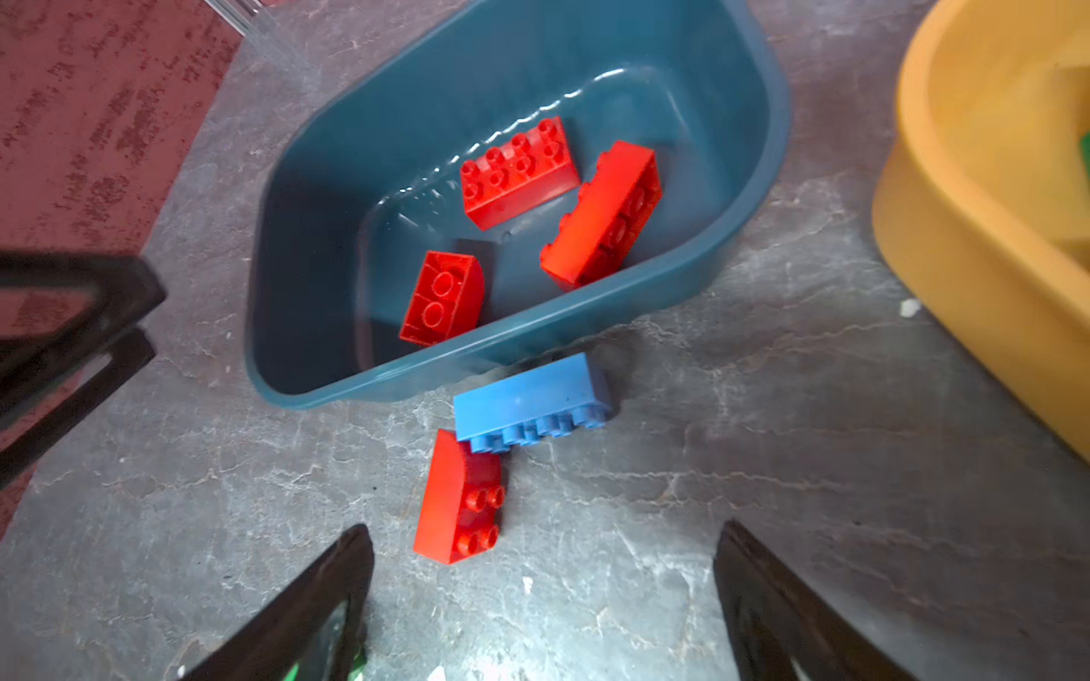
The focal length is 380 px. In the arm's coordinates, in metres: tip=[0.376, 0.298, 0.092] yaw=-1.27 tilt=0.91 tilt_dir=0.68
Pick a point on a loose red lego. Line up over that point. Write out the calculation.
Loose red lego: pixel (460, 507)
Spot straight below the gripper: (614, 521)
Error right in the picture ≈ -0.056 m
Error up in the picture ≈ 0.006 m
Picture right, in the arm's axes = (cos(yaw), sin(yaw)) = (cos(-1.27), sin(-1.27)) = (0.296, -0.955)
Picture up, in the arm's axes = (-sin(yaw), cos(yaw)) = (0.955, 0.296)
Move = error right × picture right + error up × picture up = -0.056 × (0.296, -0.955) + 0.006 × (0.955, 0.296) = (-0.011, 0.055) m
Target = tip + move = (0.376, 0.298) + (-0.011, 0.055) = (0.365, 0.353) m
Length of the move = √((-0.011)² + 0.055²) = 0.056 m
Lined up before moving (within 0.02 m)? 0.056 ≥ 0.02, so no
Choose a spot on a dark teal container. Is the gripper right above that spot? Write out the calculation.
Dark teal container: pixel (707, 89)
Spot straight below the gripper: (614, 521)
Error right in the picture ≈ 0.062 m
Error up in the picture ≈ 0.161 m
Picture right, in the arm's axes = (cos(yaw), sin(yaw)) = (cos(-1.27), sin(-1.27)) = (0.296, -0.955)
Picture up, in the arm's axes = (-sin(yaw), cos(yaw)) = (0.955, 0.296)
Move = error right × picture right + error up × picture up = 0.062 × (0.296, -0.955) + 0.161 × (0.955, 0.296) = (0.172, -0.012) m
Target = tip + move = (0.376, 0.298) + (0.172, -0.012) = (0.548, 0.286) m
Length of the move = √(0.172² + (-0.012)²) = 0.172 m
Lined up (within 0.02 m)? 0.172 ≥ 0.02, so no
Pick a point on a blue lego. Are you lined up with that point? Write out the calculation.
Blue lego: pixel (530, 395)
Spot straight below the gripper: (614, 521)
Error right in the picture ≈ -0.022 m
Error up in the picture ≈ 0.046 m
Picture right, in the arm's axes = (cos(yaw), sin(yaw)) = (cos(-1.27), sin(-1.27)) = (0.296, -0.955)
Picture up, in the arm's axes = (-sin(yaw), cos(yaw)) = (0.955, 0.296)
Move = error right × picture right + error up × picture up = -0.022 × (0.296, -0.955) + 0.046 × (0.955, 0.296) = (0.037, 0.035) m
Target = tip + move = (0.376, 0.298) + (0.037, 0.035) = (0.413, 0.333) m
Length of the move = √(0.037² + 0.035²) = 0.051 m
Lined up (within 0.02 m)? 0.051 ≥ 0.02, so no
